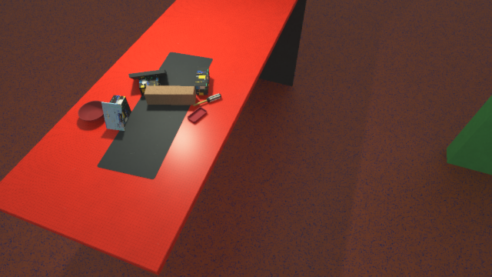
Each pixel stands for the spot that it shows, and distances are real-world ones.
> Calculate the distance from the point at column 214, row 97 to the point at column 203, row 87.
approx. 5.6 centimetres
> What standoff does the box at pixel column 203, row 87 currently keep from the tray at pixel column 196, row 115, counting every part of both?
approx. 7.1 centimetres
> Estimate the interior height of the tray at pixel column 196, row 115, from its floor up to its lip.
approx. 0.8 centimetres
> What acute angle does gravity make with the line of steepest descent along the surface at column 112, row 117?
approx. 21 deg
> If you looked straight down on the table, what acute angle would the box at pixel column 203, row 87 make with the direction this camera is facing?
approx. 1 deg
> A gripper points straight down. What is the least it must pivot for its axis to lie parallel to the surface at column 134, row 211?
approx. 90 deg
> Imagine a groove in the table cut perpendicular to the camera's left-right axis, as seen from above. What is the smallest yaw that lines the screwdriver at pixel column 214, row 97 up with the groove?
approx. 61 deg
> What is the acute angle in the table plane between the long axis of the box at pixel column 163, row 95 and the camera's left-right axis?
approx. 0 deg
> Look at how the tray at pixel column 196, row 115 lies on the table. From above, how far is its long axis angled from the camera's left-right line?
approx. 51 deg
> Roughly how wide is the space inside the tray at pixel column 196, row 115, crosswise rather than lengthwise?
approx. 3.3 centimetres
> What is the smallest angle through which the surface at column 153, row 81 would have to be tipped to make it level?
approx. 1 deg
